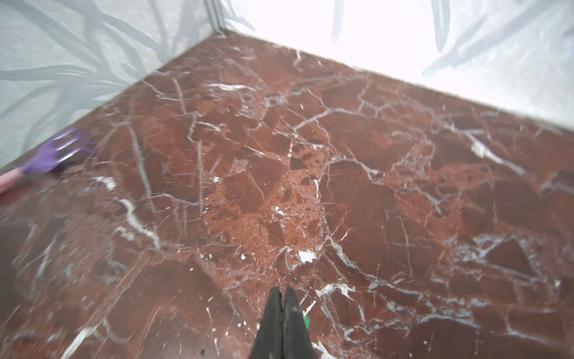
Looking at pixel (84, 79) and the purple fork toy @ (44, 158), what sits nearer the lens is the purple fork toy @ (44, 158).
